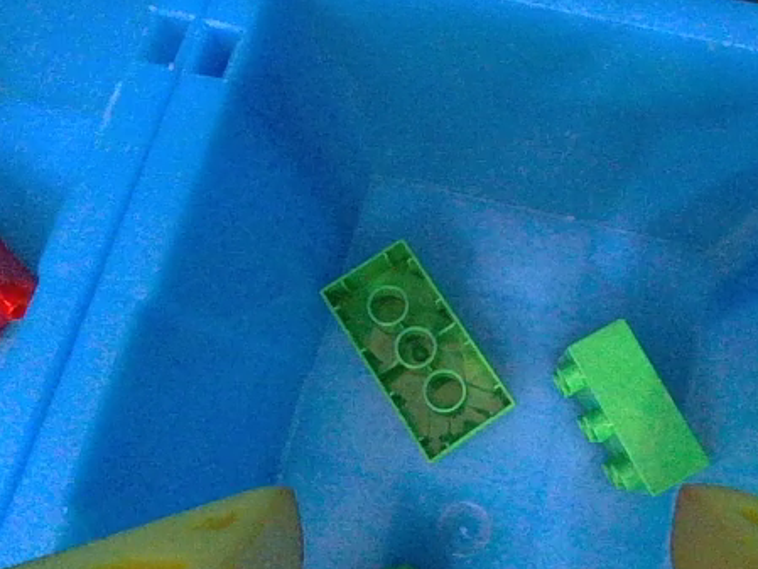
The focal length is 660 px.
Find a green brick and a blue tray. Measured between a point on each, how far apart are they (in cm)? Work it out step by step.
Green brick: at (632, 417), depth ≈ 18.6 cm
Blue tray: at (595, 149), depth ≈ 18.2 cm
Offset in the image plane ≈ 7.6 cm
Depth offset = 18.6 - 18.2 = 0.4 cm
Distance = sqrt(offset in the image plane^2 + depth offset^2) = sqrt(7.6^2 + 0.4^2) = 7.6 cm
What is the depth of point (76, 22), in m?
0.18
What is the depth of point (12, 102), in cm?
24.8
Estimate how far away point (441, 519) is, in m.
0.21
